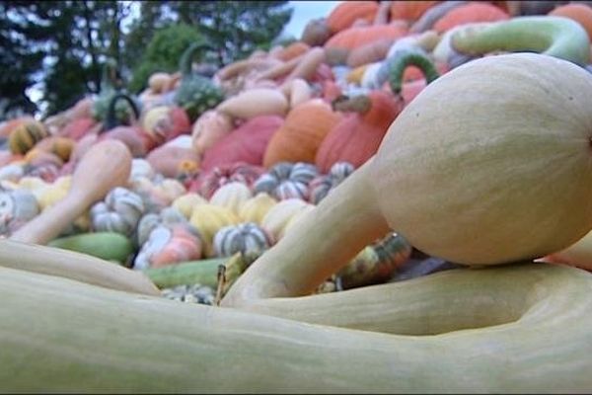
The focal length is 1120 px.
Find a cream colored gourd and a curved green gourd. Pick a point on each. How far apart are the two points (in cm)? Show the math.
Cream colored gourd: pixel (255, 104), depth ≈ 438.6 cm
Curved green gourd: pixel (527, 38), depth ≈ 288.4 cm
Gap across the image ≈ 75.7 cm
Depth gap = 438.6 - 288.4 = 150.2 cm
Distance = sqrt(gap across the image^2 + depth gap^2) = sqrt(75.7^2 + 150.2^2) = 168.2 cm
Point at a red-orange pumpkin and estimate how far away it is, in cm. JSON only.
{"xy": [358, 129], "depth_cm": 330.1}
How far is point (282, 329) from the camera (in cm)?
160.7
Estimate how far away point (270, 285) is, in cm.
199.6
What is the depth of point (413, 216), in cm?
185.7
